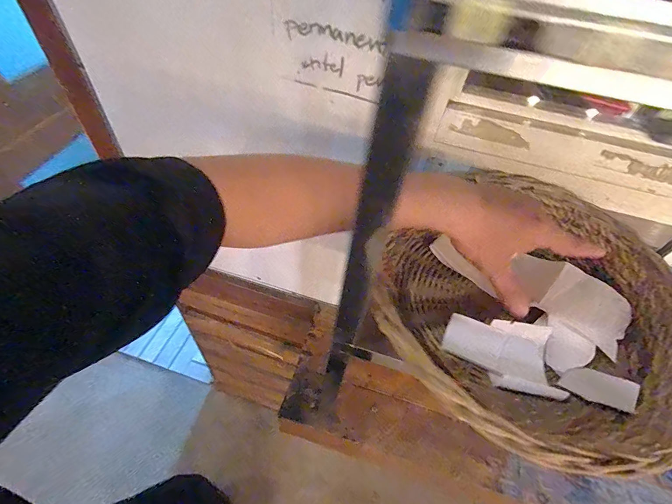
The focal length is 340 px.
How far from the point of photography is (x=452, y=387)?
0.26 m

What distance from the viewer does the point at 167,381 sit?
1547 mm

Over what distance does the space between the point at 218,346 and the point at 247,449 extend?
22.57 inches

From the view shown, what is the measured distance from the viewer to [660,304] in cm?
35.1

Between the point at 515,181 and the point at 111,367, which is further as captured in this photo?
the point at 111,367

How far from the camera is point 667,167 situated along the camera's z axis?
37.1 centimetres

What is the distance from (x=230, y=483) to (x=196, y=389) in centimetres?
42.6

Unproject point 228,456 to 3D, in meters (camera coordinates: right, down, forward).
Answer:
(-0.436, 0.825, 1.357)

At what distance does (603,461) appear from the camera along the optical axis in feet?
0.75

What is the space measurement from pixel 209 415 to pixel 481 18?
5.215 ft

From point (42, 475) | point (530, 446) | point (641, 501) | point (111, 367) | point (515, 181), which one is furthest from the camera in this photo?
point (111, 367)

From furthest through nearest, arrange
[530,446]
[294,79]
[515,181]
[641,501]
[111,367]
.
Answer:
[111,367]
[641,501]
[515,181]
[294,79]
[530,446]

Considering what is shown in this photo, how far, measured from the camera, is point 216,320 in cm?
92.9

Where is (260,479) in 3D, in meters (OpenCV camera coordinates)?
(-0.299, 0.896, 1.324)

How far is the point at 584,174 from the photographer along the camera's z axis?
1.328ft

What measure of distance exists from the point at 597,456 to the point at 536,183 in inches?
11.98

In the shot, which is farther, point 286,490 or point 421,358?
point 286,490

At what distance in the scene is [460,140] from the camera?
0.42 meters

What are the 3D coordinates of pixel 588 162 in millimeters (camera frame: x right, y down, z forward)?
(296, -105, 394)

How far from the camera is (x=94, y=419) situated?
1411 millimetres

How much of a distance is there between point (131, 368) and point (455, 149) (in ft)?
5.53

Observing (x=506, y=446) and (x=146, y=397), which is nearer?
(x=506, y=446)

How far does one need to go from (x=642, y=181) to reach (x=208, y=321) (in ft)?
3.12
